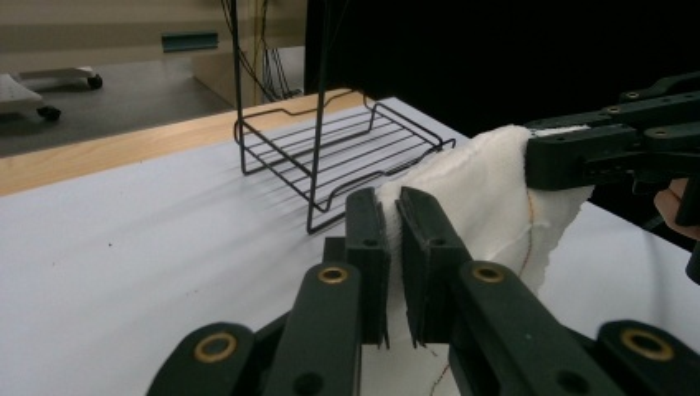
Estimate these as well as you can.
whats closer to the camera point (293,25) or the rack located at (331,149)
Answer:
the rack located at (331,149)
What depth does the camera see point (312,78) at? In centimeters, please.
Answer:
about 152.0 cm
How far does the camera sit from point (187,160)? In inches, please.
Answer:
about 14.7 in
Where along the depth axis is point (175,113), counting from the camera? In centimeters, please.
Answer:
about 164.5 cm
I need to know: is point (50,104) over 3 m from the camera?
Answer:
nope
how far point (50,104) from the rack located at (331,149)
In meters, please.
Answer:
about 1.695 m
